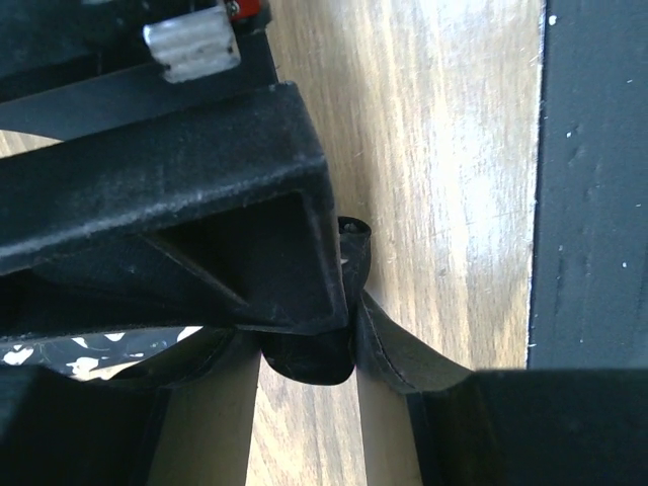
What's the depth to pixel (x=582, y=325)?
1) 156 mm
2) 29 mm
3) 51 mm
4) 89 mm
1)
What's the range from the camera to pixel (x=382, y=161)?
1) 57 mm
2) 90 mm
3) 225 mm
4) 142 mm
4)
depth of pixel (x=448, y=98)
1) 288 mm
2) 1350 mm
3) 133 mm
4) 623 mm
3)
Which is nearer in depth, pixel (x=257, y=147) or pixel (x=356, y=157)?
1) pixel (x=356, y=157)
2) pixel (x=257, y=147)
2)
